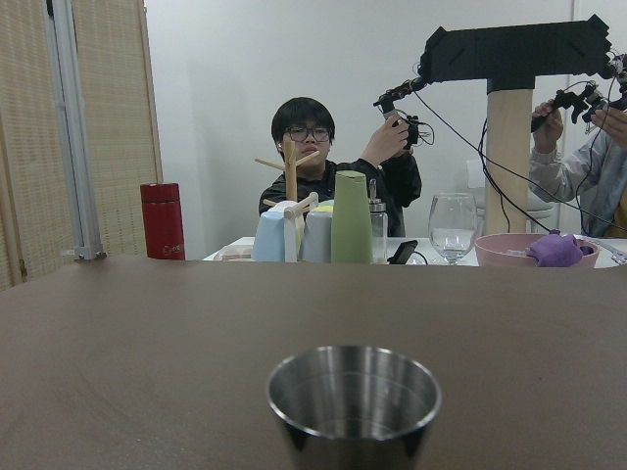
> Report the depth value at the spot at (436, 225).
Around 0.722 m.
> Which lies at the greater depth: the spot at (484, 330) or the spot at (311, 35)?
The spot at (311, 35).
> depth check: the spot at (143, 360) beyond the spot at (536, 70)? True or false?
False.
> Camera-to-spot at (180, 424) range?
Around 0.306 m.
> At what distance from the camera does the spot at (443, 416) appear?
Around 0.305 m.
